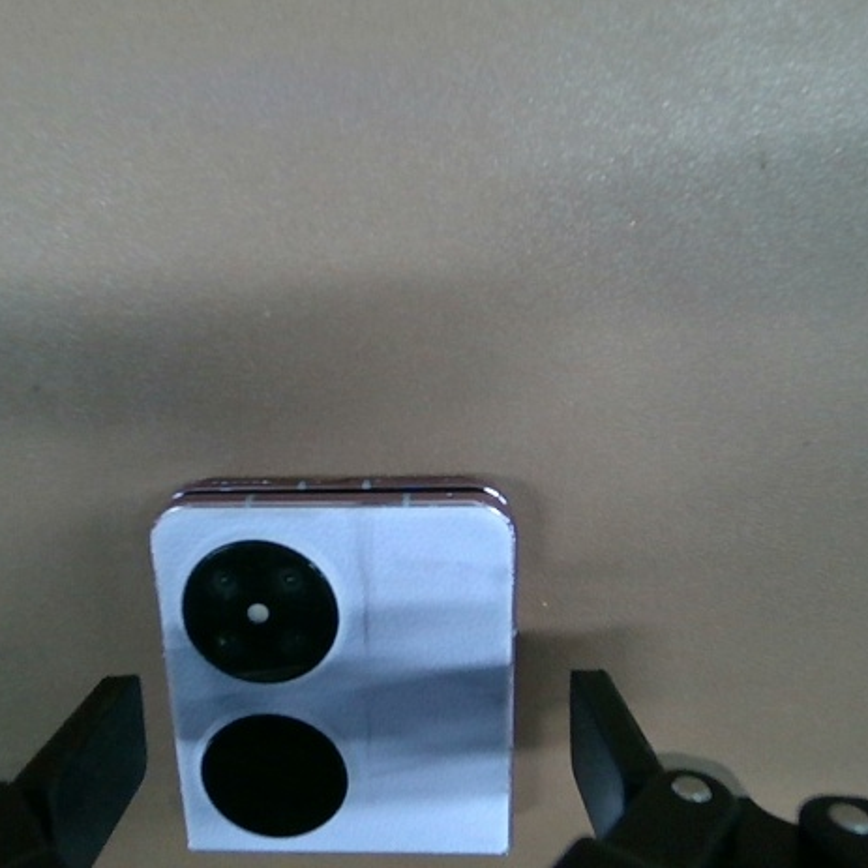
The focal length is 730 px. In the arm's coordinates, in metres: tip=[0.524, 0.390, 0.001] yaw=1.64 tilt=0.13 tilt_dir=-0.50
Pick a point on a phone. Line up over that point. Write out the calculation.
Phone: at (336, 610)
Where the gripper would land: (358, 685)
Error right in the image ~ -0.001 m
Error up in the image ~ 0.029 m
Image right, in the arm's axes = (cos(yaw), sin(yaw)) = (cos(1.64), sin(1.64)) = (-0.069, 0.998)
Image up, in the arm's axes = (-sin(yaw), cos(yaw)) = (-0.998, -0.069)
Move = error right * image right + error up * image up = -0.001 * (-0.069, 0.998) + 0.029 * (-0.998, -0.069) = (-0.029, -0.003) m
Goal = tip + move = (0.524, 0.390) + (-0.029, -0.003) = (0.495, 0.387) m
Length of the move = sqrt((-0.029)**2 + (-0.003)**2) = 0.029 m
Lined up to begin with (within 0.02 m)? 0.029 >= 0.02, so no
